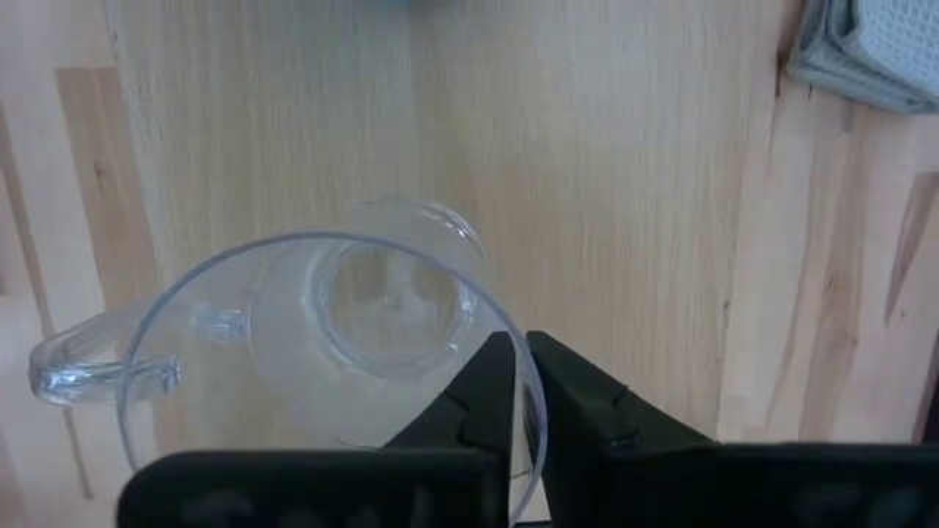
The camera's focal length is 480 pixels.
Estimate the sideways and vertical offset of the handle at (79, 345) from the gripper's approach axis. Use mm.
It's 268 mm to the left and 102 mm down.
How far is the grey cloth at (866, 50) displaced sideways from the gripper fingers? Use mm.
It's 201 mm to the right.
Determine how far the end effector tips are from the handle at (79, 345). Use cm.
Estimated at 33.7 cm.
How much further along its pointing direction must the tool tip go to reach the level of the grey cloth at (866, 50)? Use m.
About 0.182 m along the axis.
